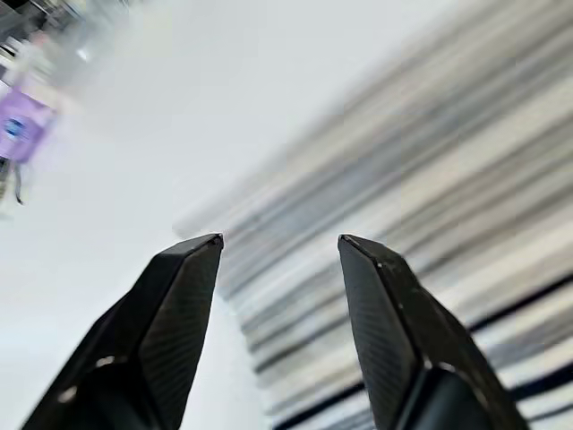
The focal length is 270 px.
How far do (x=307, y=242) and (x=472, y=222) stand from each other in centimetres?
7.9

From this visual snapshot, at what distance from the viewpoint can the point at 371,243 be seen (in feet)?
0.283

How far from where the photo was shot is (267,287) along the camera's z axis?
0.159m

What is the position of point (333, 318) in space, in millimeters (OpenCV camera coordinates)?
(23, 44, 134)

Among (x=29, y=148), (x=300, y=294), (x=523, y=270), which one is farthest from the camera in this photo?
(x=29, y=148)

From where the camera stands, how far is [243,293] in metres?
0.166

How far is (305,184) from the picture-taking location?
168mm

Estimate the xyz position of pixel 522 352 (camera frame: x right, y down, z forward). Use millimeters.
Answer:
(85, 44, 98)

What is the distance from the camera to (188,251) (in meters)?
0.076

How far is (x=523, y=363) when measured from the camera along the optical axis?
96 mm

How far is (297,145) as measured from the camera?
0.180m

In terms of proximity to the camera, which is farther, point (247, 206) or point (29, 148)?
point (29, 148)

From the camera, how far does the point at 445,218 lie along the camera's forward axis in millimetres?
125

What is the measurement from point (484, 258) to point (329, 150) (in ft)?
0.323

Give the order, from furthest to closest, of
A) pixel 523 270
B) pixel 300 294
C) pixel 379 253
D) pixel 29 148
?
pixel 29 148 → pixel 300 294 → pixel 523 270 → pixel 379 253

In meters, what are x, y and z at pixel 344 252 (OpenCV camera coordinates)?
(0.021, 0.008, 0.098)

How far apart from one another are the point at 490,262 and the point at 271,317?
10.7 centimetres

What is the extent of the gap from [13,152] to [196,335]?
0.600 metres

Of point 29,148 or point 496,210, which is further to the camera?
point 29,148

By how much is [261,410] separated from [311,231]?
96 millimetres

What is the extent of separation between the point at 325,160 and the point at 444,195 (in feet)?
0.225

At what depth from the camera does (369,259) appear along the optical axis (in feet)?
0.239

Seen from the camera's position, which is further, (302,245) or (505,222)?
(302,245)
